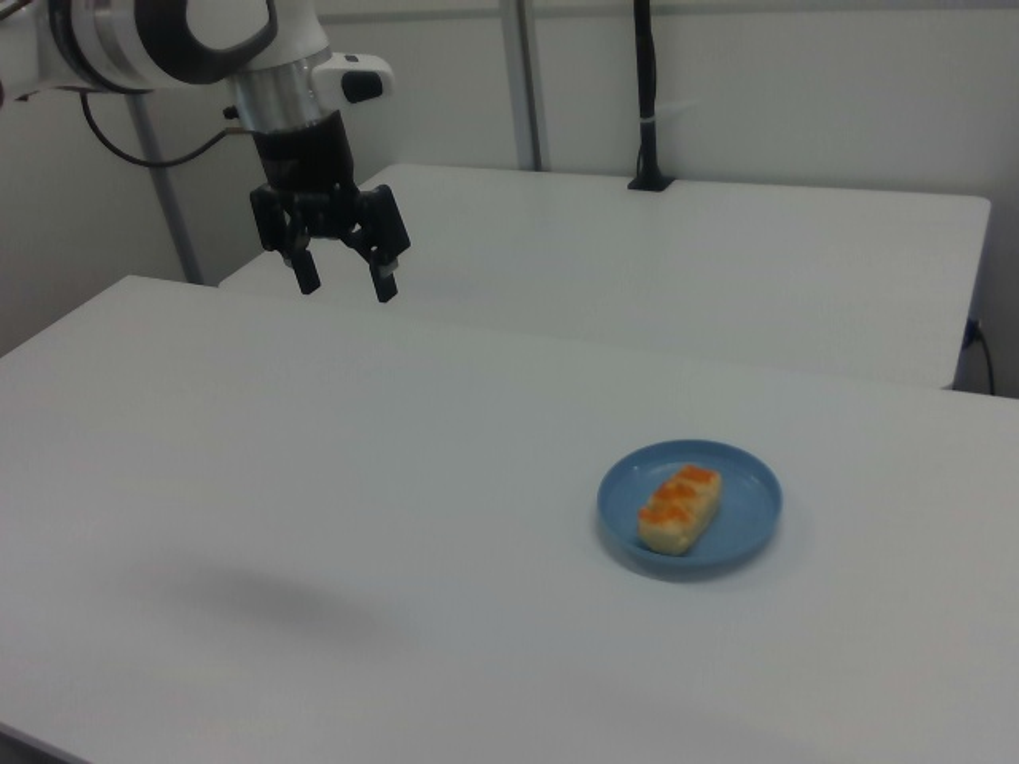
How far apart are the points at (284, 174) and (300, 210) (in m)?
0.05
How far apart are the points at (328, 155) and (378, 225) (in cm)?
6.9
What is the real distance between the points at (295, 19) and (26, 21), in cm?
18.9
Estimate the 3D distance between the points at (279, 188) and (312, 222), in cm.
4.9
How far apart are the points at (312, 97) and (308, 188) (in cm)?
7.5
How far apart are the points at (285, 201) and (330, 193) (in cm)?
5.5
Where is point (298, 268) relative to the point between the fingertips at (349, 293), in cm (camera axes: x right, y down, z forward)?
-4.7, -2.4, 0.0
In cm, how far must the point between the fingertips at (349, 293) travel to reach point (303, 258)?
5.5
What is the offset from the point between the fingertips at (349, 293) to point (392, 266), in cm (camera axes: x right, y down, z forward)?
4.5, -2.0, -4.0
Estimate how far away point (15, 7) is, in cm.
68.7
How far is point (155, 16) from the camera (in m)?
0.65
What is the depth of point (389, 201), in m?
0.82
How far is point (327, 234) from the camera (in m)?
0.85
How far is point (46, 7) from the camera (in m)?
0.69
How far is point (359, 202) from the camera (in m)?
0.82
